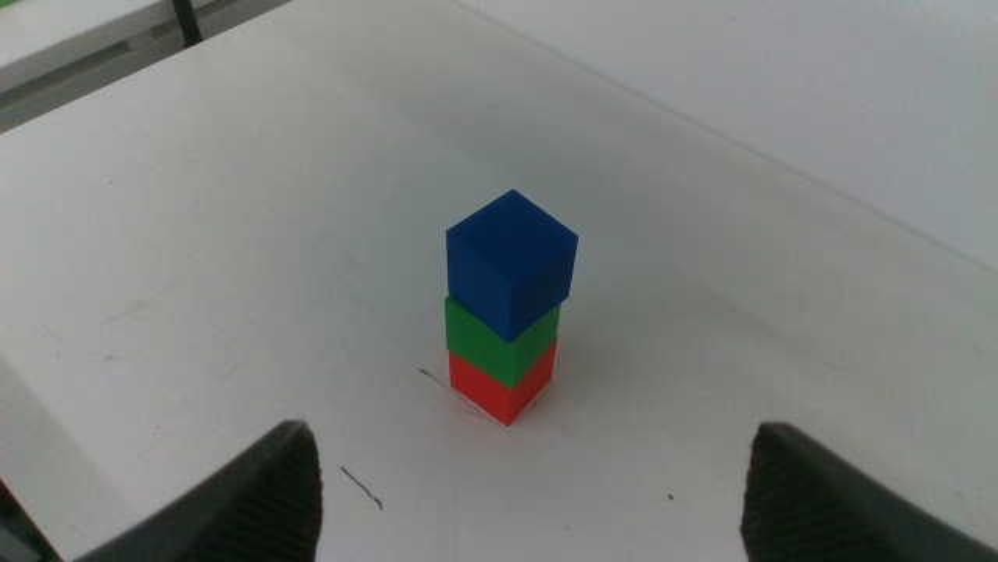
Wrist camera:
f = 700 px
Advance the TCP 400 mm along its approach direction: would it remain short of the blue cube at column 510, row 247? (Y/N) N
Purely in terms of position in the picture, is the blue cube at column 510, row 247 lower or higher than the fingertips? higher
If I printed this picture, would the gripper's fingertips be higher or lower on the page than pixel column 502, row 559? higher
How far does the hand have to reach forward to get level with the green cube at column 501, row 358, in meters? roughly 0.255 m
